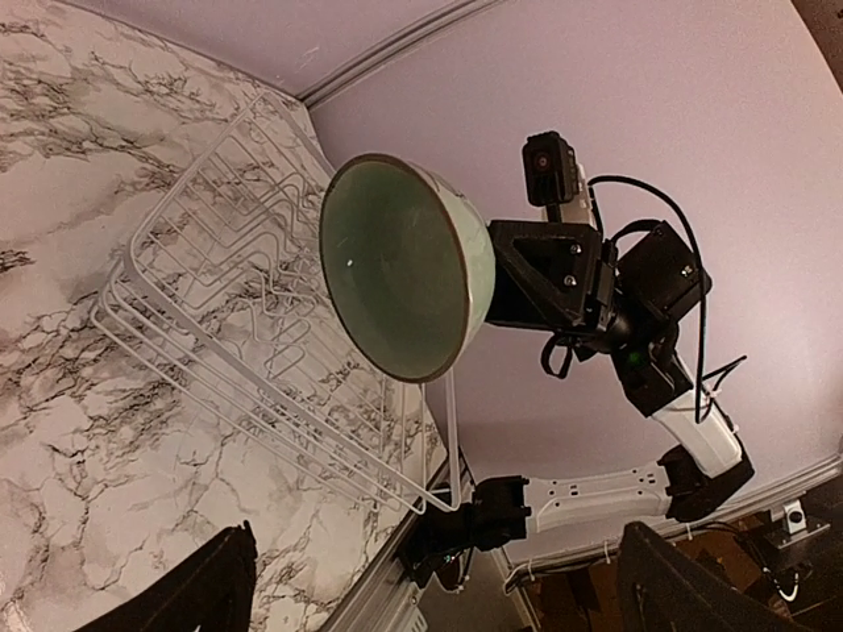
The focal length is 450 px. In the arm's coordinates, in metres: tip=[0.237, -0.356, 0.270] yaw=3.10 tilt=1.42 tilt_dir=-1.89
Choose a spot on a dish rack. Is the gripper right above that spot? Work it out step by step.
Dish rack: at (215, 295)
Spot straight below the gripper: (63, 566)
Error right in the picture ≈ 0.024 m
Error up in the picture ≈ 0.285 m
Picture right, in the arm's axes = (cos(yaw), sin(yaw)) = (cos(3.10), sin(3.10)) = (-0.999, 0.042)
Picture up, in the arm's axes = (-sin(yaw), cos(yaw)) = (-0.042, -0.999)
Move = error right · picture right + error up · picture up = 0.024 · (-0.999, 0.042) + 0.285 · (-0.042, -0.999) = (-0.036, -0.284) m
New position = tip + move = (0.237, -0.356) + (-0.036, -0.284) = (0.201, -0.640) m
Distance to move = √((-0.036)² + (-0.284)²) = 0.286 m
Lined up (within 0.02 m)? 0.286 ≥ 0.02, so no
